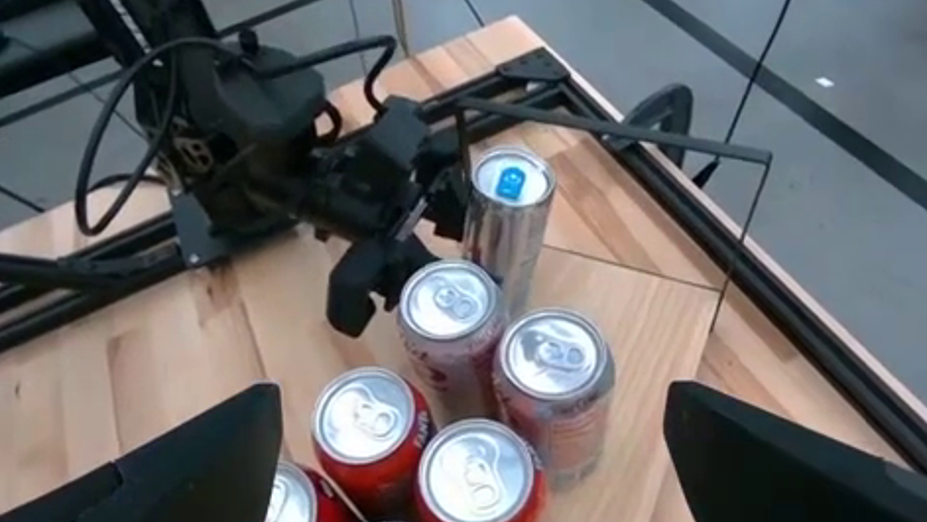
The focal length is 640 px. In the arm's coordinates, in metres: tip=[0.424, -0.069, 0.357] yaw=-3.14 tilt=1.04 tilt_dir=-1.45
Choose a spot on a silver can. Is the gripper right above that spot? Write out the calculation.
Silver can: pixel (510, 176)
Where the gripper would land: below the picture
Offset right in the picture ≈ 0.010 m
Offset up in the picture ≈ 0.249 m
Picture right, in the arm's axes = (cos(yaw), sin(yaw)) = (cos(-3.14), sin(-3.14)) = (-1.000, -0.002)
Picture up, in the arm's axes = (-sin(yaw), cos(yaw)) = (0.002, -1.000)
Move = offset right × picture right + offset up × picture up = 0.010 × (-1.000, -0.002) + 0.249 × (0.002, -1.000) = (-0.010, -0.249) m
Goal = tip + move = (0.424, -0.069) + (-0.010, -0.249) = (0.414, -0.318) m
Length of the move = √((-0.010)² + (-0.249)²) = 0.249 m
Lined up (within 0.02 m)? 0.249 ≥ 0.02, so no
